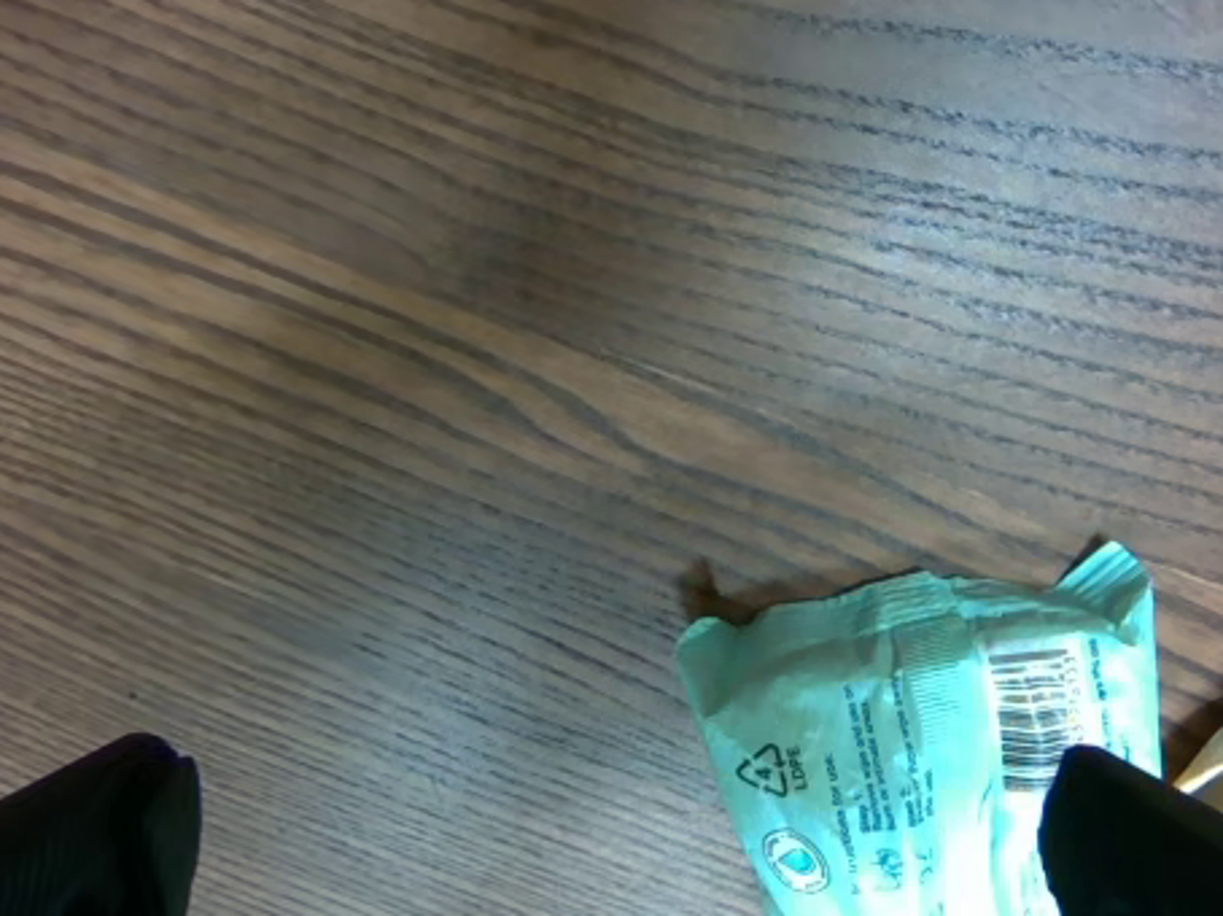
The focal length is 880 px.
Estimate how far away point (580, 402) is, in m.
0.16
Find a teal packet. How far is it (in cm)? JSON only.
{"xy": [898, 701], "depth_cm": 14.6}
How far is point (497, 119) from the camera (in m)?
0.15
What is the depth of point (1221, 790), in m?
0.15
